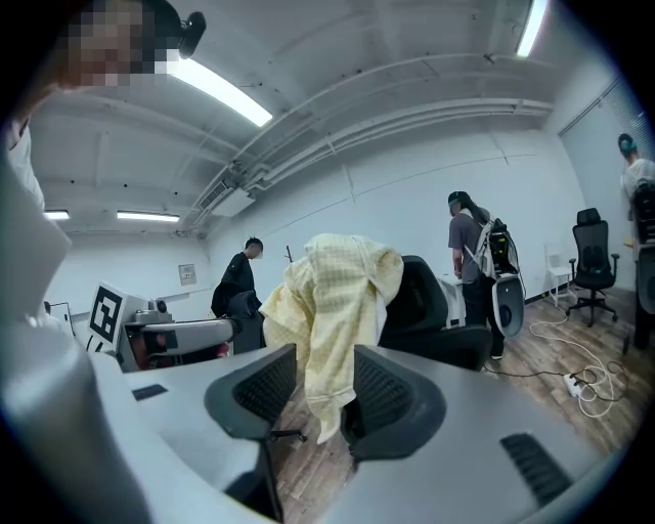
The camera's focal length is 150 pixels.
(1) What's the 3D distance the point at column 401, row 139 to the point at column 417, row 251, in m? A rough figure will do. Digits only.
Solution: 1.65
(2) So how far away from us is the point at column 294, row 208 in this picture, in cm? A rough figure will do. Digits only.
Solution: 251
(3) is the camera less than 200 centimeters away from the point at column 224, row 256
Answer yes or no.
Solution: No.
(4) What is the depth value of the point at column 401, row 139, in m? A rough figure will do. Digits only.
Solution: 1.74
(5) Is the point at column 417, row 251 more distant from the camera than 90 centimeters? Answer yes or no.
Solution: Yes.
